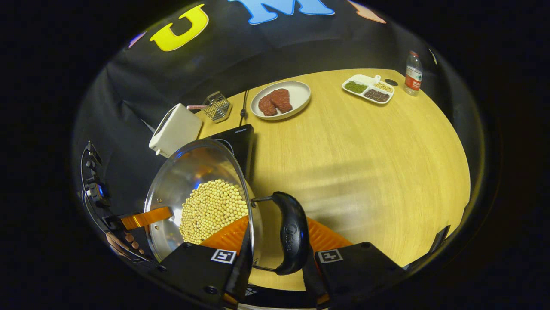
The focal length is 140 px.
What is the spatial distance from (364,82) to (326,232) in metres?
0.497

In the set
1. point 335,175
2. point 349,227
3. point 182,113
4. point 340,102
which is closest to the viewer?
point 349,227

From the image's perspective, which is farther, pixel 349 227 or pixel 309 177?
pixel 309 177

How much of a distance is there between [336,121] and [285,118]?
144 mm

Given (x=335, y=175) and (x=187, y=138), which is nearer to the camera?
(x=335, y=175)

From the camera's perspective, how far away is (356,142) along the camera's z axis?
0.258 meters

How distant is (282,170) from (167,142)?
1.301ft

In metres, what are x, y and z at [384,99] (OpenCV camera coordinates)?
(0.307, -0.188, 0.265)

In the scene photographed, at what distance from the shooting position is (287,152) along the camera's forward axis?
313 mm

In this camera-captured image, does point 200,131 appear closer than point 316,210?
No

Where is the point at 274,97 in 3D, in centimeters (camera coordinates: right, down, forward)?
(-0.5, -22.0, 40.0)

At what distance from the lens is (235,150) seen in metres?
0.295

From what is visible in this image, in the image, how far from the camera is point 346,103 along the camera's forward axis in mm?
324

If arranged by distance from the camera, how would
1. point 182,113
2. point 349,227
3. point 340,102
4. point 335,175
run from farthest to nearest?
point 182,113, point 340,102, point 335,175, point 349,227

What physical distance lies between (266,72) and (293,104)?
26.6 centimetres

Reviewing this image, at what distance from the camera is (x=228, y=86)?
0.543m

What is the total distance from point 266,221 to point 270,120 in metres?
0.303

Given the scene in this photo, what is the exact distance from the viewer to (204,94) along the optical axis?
560mm

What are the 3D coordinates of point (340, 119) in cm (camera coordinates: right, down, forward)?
(16.2, -11.1, 30.6)

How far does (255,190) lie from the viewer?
0.945ft

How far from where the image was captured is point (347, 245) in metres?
0.070

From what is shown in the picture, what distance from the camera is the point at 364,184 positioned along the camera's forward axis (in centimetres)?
21.0

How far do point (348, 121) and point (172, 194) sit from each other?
0.431 m
